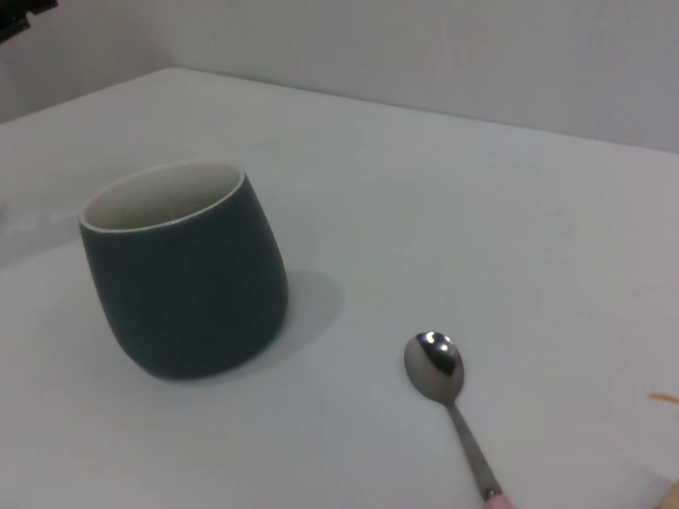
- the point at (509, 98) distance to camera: 514 millimeters.
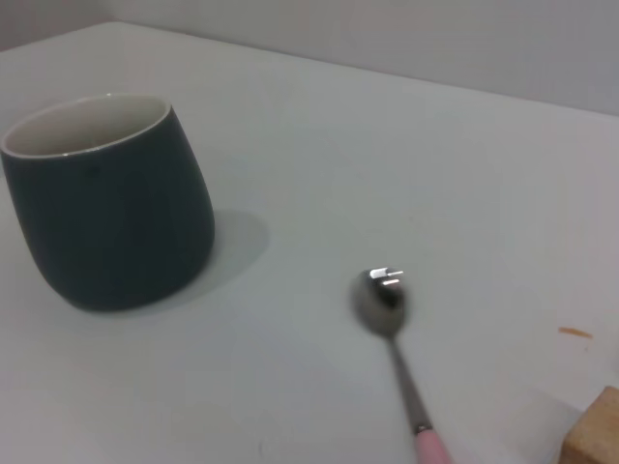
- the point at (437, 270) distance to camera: 295 millimeters.
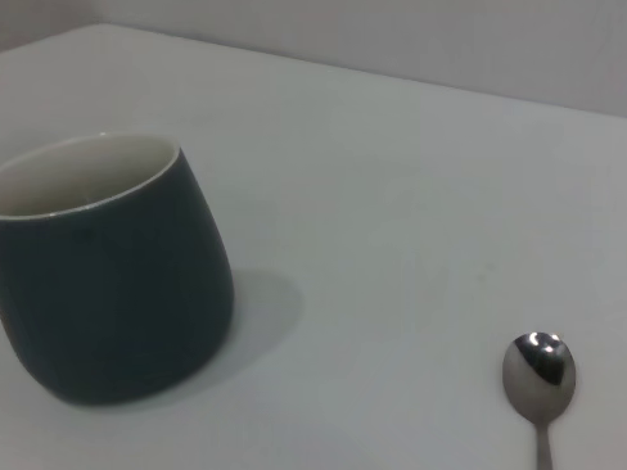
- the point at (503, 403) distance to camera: 280 millimeters.
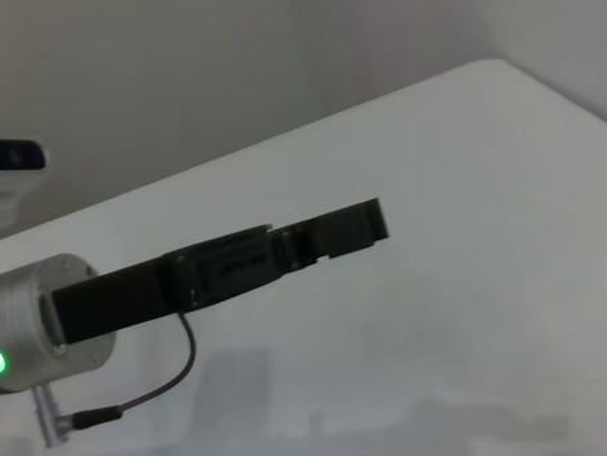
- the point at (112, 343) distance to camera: 391 millimeters.
